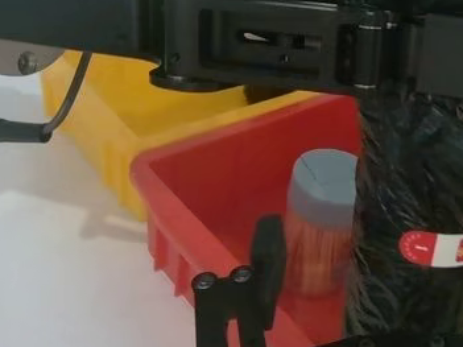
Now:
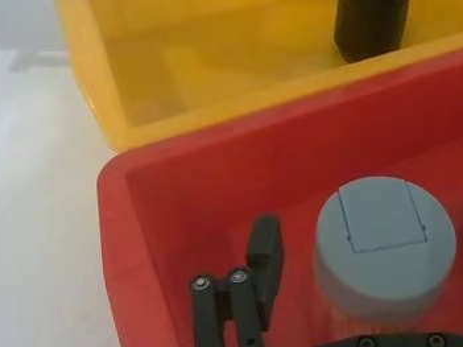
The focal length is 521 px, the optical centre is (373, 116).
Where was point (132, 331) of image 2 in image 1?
[196, 247]
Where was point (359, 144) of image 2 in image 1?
[291, 153]
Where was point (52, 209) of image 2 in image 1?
[47, 225]
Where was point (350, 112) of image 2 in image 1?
[288, 127]
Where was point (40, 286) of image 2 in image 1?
[55, 279]
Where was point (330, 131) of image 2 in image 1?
[275, 140]
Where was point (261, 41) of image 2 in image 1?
[186, 98]
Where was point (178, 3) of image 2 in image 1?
[114, 70]
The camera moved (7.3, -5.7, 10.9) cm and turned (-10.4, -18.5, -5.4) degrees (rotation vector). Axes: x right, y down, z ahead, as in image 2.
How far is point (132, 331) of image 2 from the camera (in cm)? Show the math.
In image 1: (196, 247)
Lens distortion: small
Corrected for the turn = (196, 247) rotated by (10.4, 18.5, 5.4) degrees = (367, 137)
Disparity in x = 367 - 132 = 235 px
Pixels from centre = 367 - 373 = -6 px
Depth = (focal length * move right - pixels from centre * move ahead) / disparity = (521 * 7.3 - (-6) * 10.9) / 235 = (3803.3 - (-65.4)) / 235 = 3868.7 / 235 = 16.5 cm
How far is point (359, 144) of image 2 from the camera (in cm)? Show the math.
In image 1: (291, 153)
Lens distortion: small
Corrected for the turn = (291, 153) rotated by (10.4, 18.5, 5.4) degrees = (462, 58)
Disparity in x = 462 - 359 = 103 px
Pixels from centre = 462 - 373 = 89 px
Depth = (focal length * move right - pixels from centre * move ahead) / disparity = (521 * 7.3 - 89 * 10.9) / 103 = (3803.3 - 970.1) / 103 = 2833.2 / 103 = 27.5 cm
